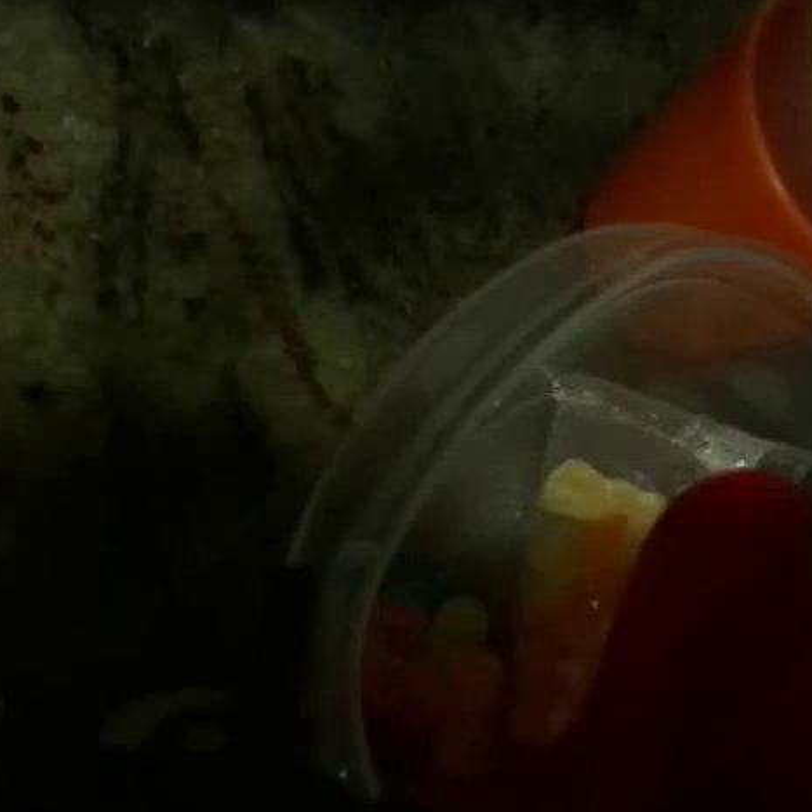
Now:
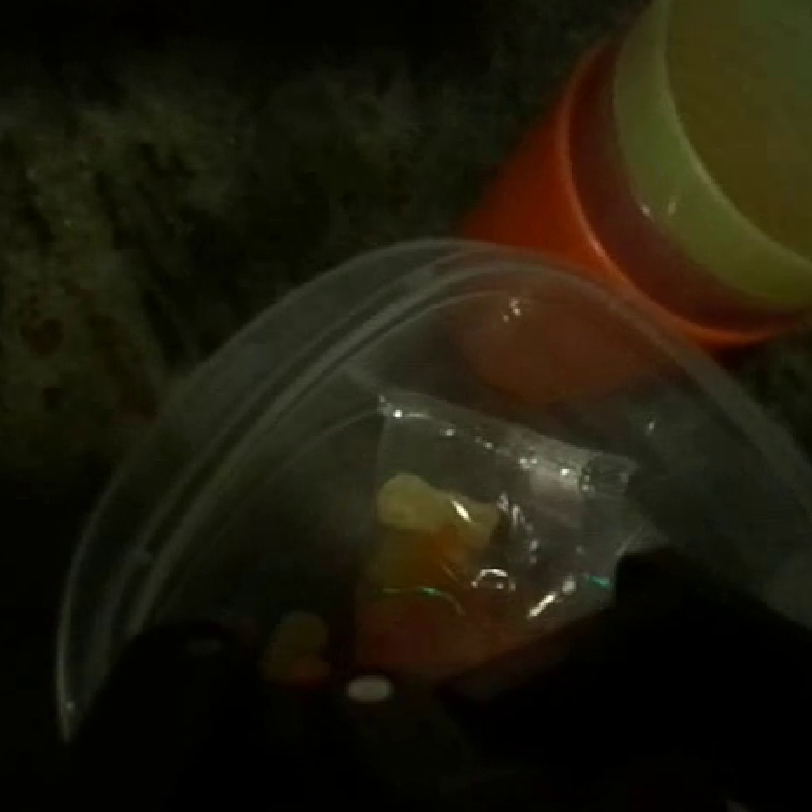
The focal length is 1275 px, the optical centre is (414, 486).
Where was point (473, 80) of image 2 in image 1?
[621, 23]
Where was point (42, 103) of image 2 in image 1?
[197, 10]
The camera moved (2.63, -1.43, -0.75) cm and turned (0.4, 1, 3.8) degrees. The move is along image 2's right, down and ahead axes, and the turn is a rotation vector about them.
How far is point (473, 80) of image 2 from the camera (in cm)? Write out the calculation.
Same point in image 1: (621, 23)
Lens distortion: small
Corrected for the turn = (621, 23) rotated by (-0.4, -1, -3.8) degrees = (567, 22)
Shift in x = 567 - 473 = 94 px
Pixels from centre = 567 - 414 = 153 px
Depth = (focal length * move right - pixels from centre * move ahead) / shift = (1275 * 2.63 - 153 * (-0.75)) / 94 = (3353.25 - (-114.75)) / 94 = 3468 / 94 = 36.9 cm
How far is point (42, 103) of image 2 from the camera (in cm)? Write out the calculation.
Same point in image 1: (197, 10)
Lens distortion: small
Corrected for the turn = (197, 10) rotated by (-0.4, -1, -3.8) degrees = (144, 35)
Shift in x = 144 - 42 = 102 px
Pixels from centre = 144 - 414 = -270 px
Depth = (focal length * move right - pixels from centre * move ahead) / shift = (1275 * 2.63 - (-270) * (-0.75)) / 102 = (3353.25 - 202.5) / 102 = 3150.75 / 102 = 30.9 cm
